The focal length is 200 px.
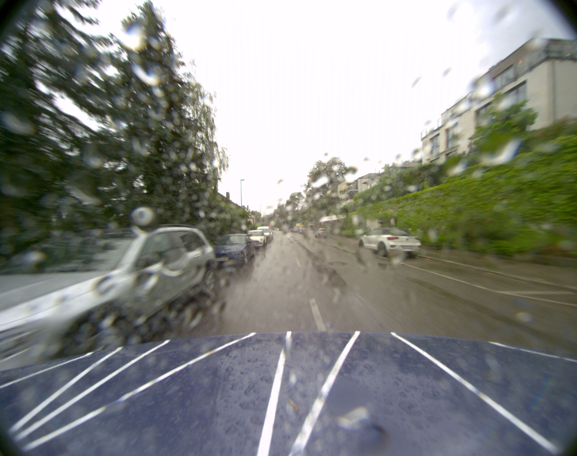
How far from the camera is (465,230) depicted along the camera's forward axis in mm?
9509

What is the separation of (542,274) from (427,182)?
10560 millimetres

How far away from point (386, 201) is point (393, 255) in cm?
1359

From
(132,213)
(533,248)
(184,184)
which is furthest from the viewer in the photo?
(184,184)

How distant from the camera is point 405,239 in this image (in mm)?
9665

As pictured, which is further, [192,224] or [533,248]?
[192,224]

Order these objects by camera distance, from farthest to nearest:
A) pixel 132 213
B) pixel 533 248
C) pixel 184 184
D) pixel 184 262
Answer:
1. pixel 184 184
2. pixel 132 213
3. pixel 533 248
4. pixel 184 262

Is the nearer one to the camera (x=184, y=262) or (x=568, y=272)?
(x=184, y=262)

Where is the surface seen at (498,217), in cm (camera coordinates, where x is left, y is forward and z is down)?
(-916, 891, -57)

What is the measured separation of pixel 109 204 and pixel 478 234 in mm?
14882

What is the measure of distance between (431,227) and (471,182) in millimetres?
3170

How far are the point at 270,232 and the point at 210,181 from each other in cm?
1159

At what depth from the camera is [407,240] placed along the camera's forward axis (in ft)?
31.7

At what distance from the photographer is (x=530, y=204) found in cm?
884

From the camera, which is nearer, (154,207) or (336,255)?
(154,207)

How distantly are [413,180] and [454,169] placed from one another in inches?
182

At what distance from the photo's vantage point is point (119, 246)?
9.31ft

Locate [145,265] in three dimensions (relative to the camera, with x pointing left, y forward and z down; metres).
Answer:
(2.02, 2.83, 0.50)

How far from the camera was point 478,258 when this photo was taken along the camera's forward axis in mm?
9253

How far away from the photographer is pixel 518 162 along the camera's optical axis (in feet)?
30.5

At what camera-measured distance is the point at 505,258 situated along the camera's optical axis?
831 cm

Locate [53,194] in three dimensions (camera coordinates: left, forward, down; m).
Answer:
(6.88, 5.90, -1.05)

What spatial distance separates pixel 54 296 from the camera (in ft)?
6.76
